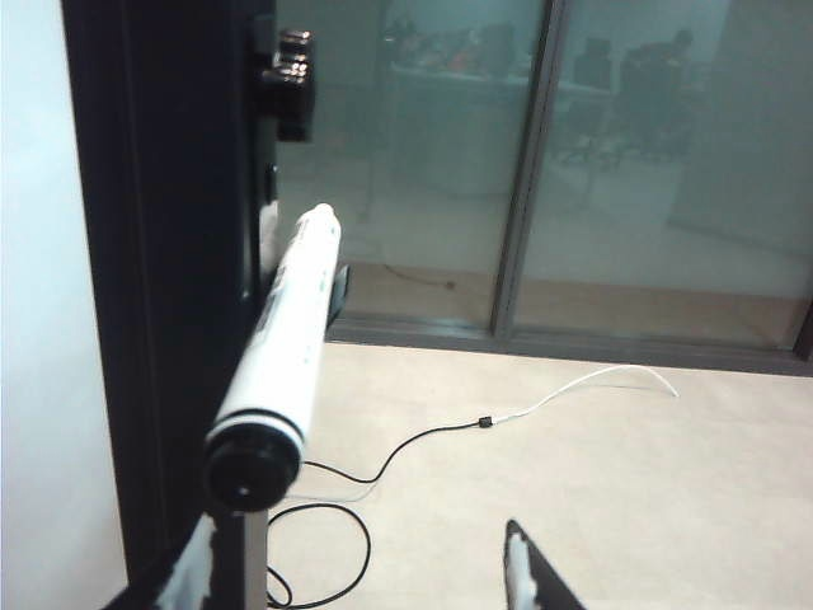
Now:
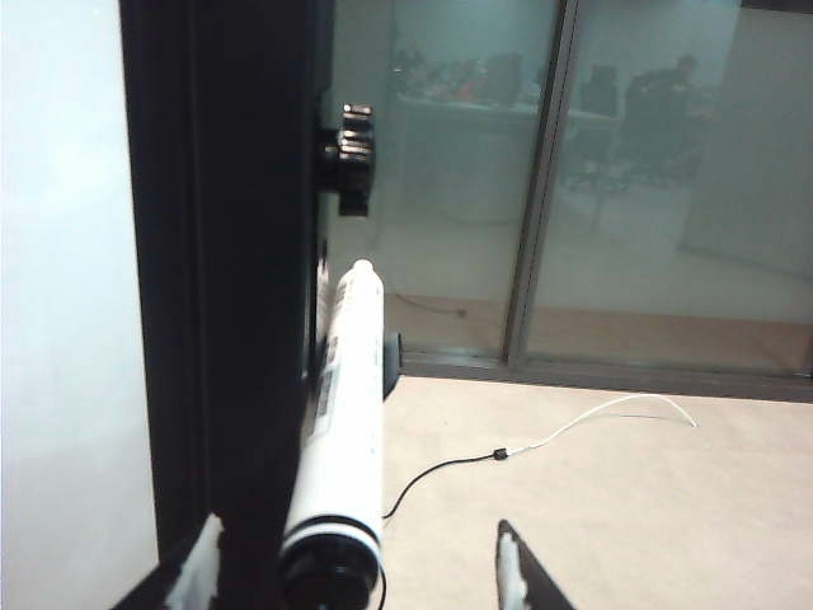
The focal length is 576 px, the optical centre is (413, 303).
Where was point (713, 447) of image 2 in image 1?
[694, 418]
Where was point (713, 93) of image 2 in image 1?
[705, 66]
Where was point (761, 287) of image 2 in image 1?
[747, 262]
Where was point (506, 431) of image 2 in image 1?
[491, 400]
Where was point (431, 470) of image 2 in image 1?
[416, 438]
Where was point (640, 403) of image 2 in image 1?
[625, 375]
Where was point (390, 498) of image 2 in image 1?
[376, 463]
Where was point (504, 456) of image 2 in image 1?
[489, 424]
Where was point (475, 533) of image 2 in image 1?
[459, 497]
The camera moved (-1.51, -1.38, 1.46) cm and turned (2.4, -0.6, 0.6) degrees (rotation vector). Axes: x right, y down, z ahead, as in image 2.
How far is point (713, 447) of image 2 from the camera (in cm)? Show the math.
Same point in image 1: (694, 418)
Lens distortion: small
Corrected for the turn = (694, 418) rotated by (-2.4, 0.6, -0.6) degrees = (705, 441)
Shift in x = 705 − 713 = -8 px, too small to triangulate
Estimated depth ≈ 169.0 cm
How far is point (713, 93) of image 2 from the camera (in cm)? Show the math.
Same point in image 1: (705, 66)
Lens distortion: small
Corrected for the turn = (705, 66) rotated by (-2.4, 0.6, -0.6) degrees = (705, 90)
Shift in x = 705 − 713 = -8 px, too small to triangulate
Estimated depth ≈ 161.9 cm
